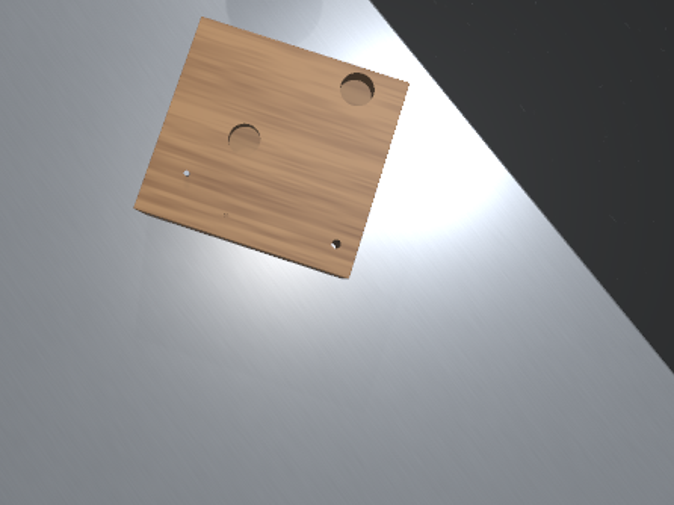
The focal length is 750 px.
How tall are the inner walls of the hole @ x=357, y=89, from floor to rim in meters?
approximately 0.023 meters
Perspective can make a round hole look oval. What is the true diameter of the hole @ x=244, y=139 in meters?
approximately 0.027 meters
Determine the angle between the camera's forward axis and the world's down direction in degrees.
approximately 5 degrees
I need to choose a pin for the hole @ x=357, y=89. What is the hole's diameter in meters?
approximately 0.029 meters
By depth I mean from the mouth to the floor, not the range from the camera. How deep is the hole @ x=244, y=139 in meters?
approximately 0.013 meters
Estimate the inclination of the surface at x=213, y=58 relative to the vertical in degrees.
approximately 90 degrees
